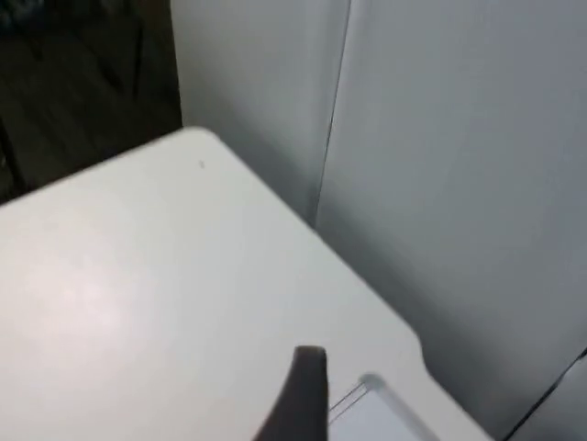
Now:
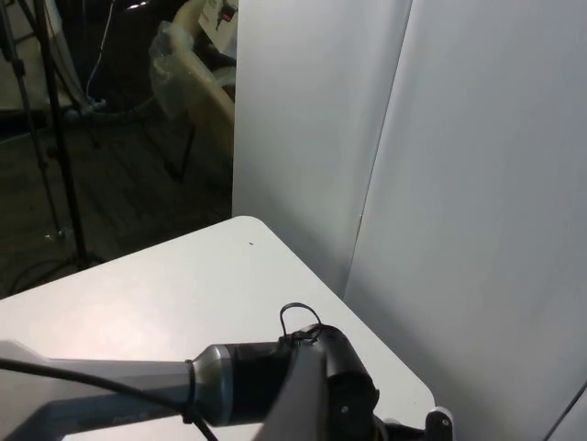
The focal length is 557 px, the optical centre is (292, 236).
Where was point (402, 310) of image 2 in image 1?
[383, 234]
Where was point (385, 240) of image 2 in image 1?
[361, 151]
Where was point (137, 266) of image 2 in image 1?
[62, 198]
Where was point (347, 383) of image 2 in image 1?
moved
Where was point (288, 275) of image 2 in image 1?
[248, 198]
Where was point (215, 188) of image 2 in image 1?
[174, 100]
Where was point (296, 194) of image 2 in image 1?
[253, 99]
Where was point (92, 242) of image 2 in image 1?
[40, 167]
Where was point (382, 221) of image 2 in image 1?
[356, 128]
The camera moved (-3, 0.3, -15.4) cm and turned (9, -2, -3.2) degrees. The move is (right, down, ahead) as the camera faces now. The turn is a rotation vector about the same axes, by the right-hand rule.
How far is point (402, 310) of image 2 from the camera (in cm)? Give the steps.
In image 1: (383, 234)
Lens distortion: small
With the camera's turn undone = (383, 234) rotated by (-9, 2, 3.2) degrees = (402, 328)
Parallax in y = 328 - 310 = 18 px
Pixels from centre = 328 - 236 = 92 px
Depth = (focal length · move down - pixels from centre · move ahead) / parallax = (557 · 0.3 - 92 · (-15.4)) / 18 = (167.1 - (-1416.8)) / 18 = 1583.9 / 18 = 88.0 cm
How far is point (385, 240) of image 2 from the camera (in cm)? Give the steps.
In image 1: (361, 151)
Lens distortion: small
With the camera's turn undone = (361, 151) rotated by (-9, 2, 3.2) degrees = (382, 243)
Parallax in x = 382 - 385 = -3 px, too small to triangulate
Estimated depth ≈ 86.4 cm
